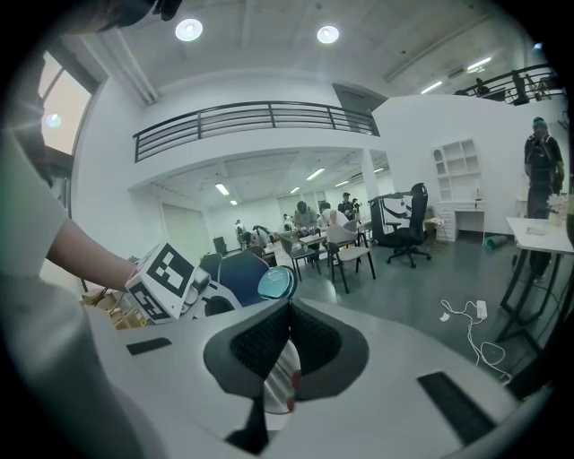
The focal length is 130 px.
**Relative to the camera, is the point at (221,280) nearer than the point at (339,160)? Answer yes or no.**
yes

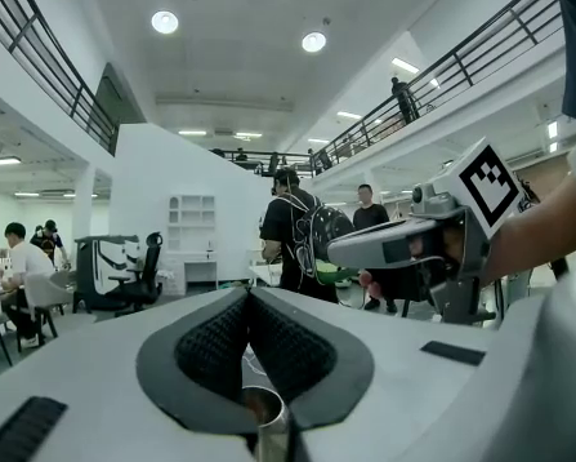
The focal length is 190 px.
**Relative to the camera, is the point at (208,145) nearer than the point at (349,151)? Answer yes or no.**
no

